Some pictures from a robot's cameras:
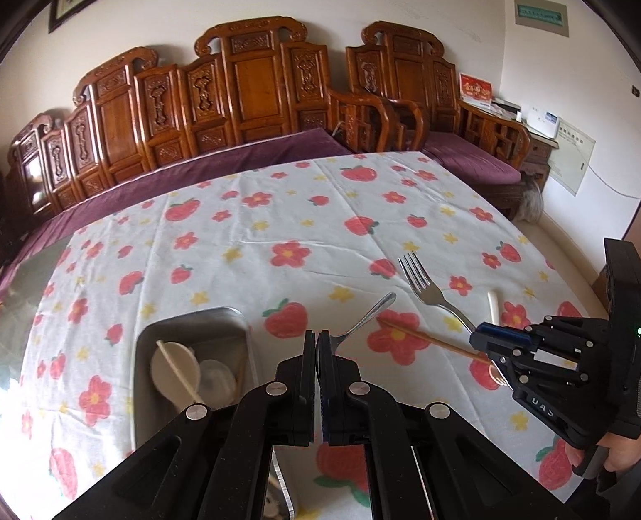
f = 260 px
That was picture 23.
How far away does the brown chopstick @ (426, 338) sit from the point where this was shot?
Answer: It's about 25.6 centimetres away.
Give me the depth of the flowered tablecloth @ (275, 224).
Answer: 40.7 centimetres or so.
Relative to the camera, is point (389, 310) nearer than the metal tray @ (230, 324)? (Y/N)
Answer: N
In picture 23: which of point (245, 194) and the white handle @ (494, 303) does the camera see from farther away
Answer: The more distant is point (245, 194).
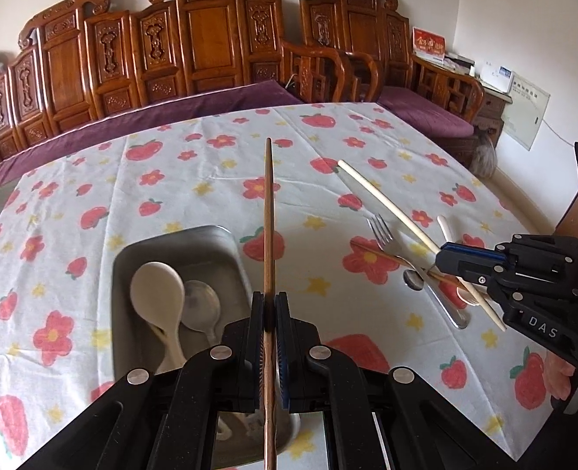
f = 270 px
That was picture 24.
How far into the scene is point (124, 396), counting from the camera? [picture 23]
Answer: I'd estimate 19.8 centimetres.
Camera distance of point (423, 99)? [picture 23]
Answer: Its depth is about 113.7 centimetres.
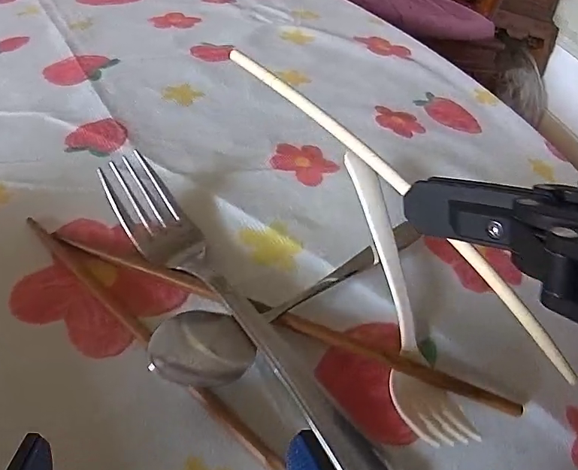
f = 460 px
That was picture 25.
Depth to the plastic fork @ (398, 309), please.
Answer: Approximately 18.2 centimetres.
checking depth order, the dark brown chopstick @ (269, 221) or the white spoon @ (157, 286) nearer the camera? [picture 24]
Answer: The dark brown chopstick is the nearer one.
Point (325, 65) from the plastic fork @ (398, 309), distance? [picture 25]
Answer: 22.6 centimetres
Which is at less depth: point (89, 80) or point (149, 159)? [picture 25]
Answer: Point (149, 159) is closest.
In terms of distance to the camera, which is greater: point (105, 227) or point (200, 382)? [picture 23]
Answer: Point (105, 227) is deeper.
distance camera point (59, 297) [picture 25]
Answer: The depth is 16.1 centimetres.
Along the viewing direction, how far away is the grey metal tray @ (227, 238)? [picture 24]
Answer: 25.3 centimetres.
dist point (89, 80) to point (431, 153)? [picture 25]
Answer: roughly 22.4 centimetres
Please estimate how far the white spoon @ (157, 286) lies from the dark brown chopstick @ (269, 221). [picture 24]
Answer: roughly 14.1 centimetres
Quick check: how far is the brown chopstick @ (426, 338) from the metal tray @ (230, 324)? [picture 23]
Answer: Around 20.9 centimetres, point to point.
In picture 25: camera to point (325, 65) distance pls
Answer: I'd estimate 34.2 centimetres.
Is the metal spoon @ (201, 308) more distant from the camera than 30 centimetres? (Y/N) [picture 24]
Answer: N
